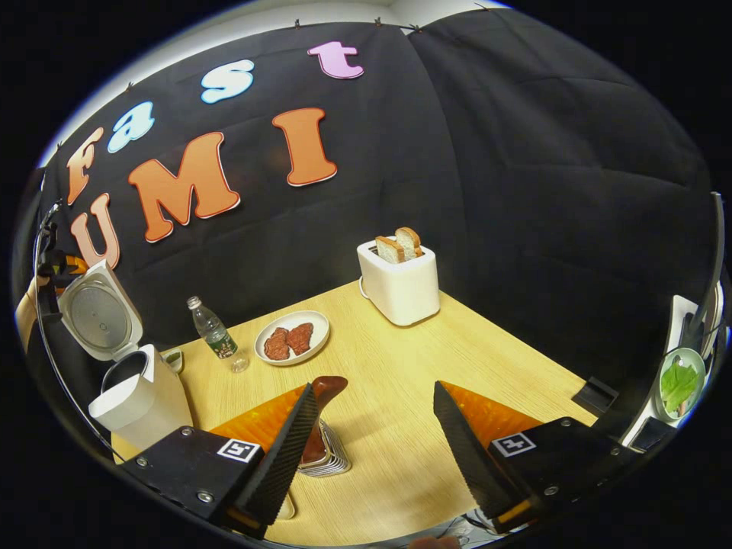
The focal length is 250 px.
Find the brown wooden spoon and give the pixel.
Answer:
[328,385]

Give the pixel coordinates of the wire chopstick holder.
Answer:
[331,459]

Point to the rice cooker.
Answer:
(135, 396)

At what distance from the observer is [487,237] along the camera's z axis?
0.833m

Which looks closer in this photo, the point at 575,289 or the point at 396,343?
the point at 396,343

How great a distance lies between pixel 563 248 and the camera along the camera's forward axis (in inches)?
22.94

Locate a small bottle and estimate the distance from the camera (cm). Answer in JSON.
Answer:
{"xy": [211, 332], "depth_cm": 44.2}

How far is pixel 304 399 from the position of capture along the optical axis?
119 millimetres

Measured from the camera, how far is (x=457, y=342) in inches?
17.33

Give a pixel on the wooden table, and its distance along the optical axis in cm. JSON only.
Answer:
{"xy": [413, 366], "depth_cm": 41.5}

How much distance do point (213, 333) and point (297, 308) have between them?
31.2 centimetres

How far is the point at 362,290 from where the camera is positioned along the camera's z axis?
734mm

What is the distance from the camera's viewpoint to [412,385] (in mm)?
373

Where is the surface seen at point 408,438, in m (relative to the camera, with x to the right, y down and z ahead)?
(0.059, 0.266, 0.275)

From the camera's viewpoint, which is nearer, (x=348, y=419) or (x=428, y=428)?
(x=428, y=428)

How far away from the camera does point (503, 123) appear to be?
0.564 meters

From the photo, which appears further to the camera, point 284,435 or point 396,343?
point 396,343

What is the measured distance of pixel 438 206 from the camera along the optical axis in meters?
0.888

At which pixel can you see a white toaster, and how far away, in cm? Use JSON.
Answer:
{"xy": [399, 283], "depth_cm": 47.3}

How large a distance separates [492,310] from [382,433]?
0.814 metres

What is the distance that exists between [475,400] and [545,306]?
82.9cm

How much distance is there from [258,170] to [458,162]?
2.337 feet

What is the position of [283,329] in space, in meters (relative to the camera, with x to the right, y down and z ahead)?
(-0.221, 0.163, 0.614)
